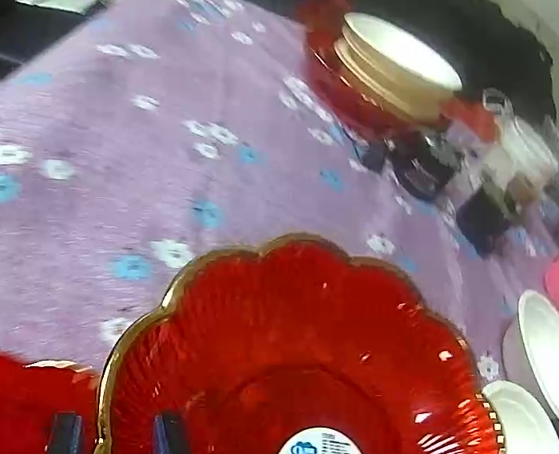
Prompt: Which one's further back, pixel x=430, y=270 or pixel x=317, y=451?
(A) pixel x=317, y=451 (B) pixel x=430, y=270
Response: (B) pixel x=430, y=270

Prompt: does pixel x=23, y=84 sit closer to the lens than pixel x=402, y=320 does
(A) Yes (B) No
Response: (B) No

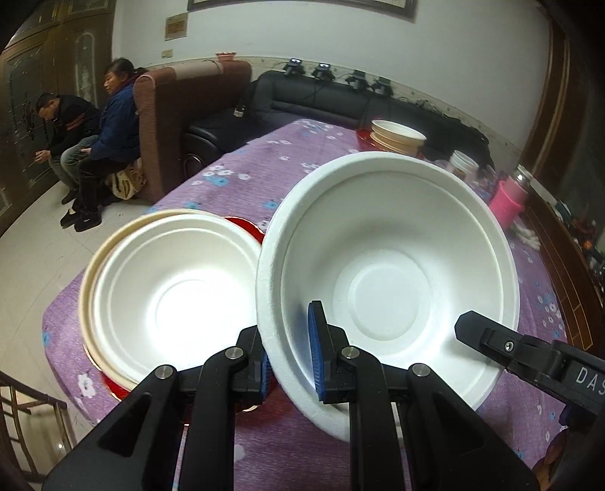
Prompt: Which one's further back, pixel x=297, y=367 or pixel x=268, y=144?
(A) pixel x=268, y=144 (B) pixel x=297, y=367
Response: (A) pixel x=268, y=144

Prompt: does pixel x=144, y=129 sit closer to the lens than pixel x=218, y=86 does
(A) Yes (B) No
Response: (A) Yes

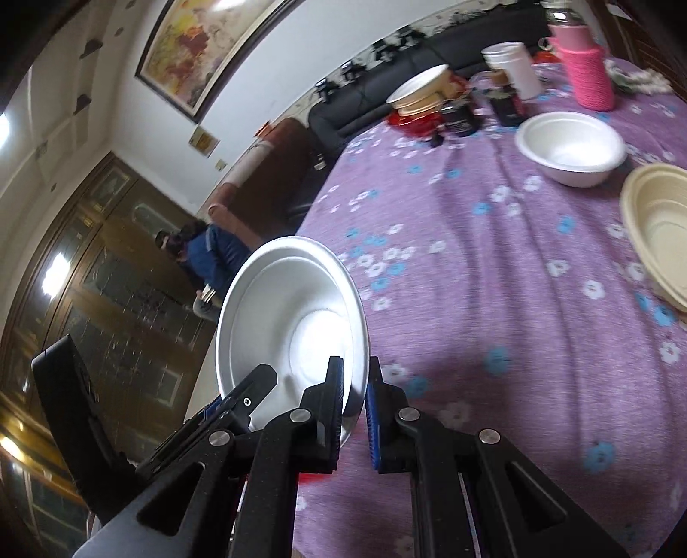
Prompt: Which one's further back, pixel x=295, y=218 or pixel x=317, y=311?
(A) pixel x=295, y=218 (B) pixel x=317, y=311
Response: (A) pixel x=295, y=218

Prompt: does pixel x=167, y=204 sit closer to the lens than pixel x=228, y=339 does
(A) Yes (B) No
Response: (B) No

